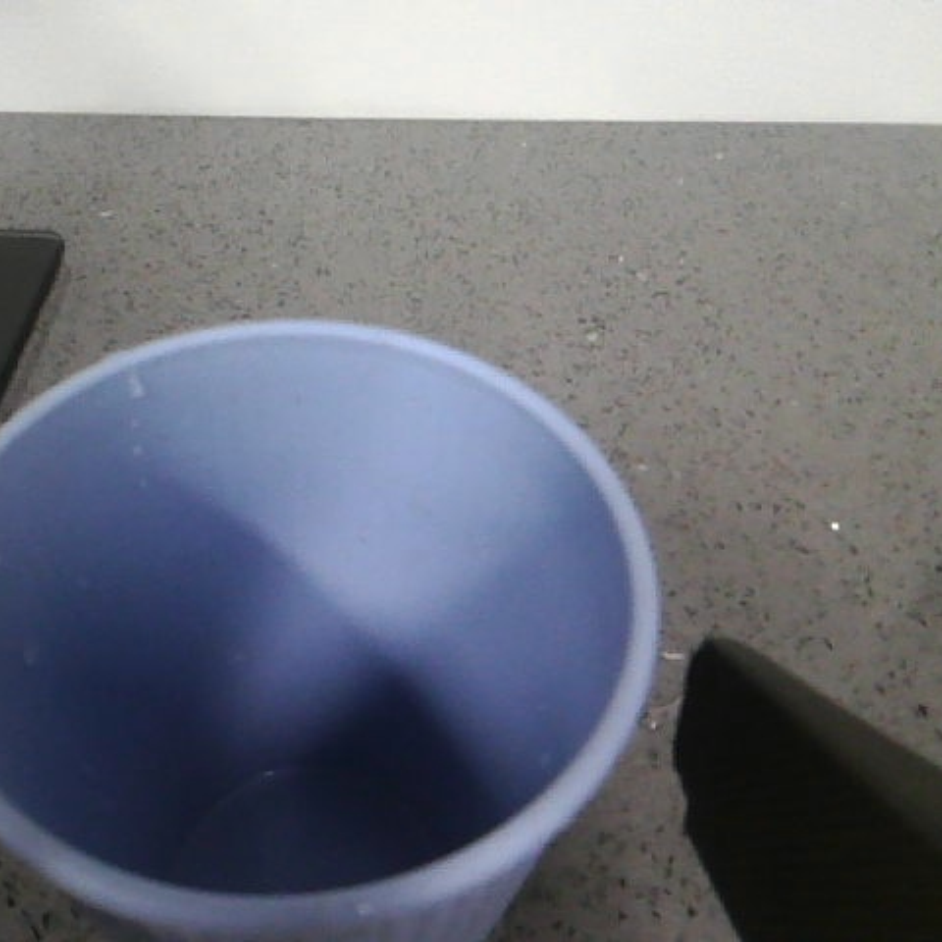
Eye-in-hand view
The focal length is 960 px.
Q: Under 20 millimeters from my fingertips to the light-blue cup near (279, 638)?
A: No.
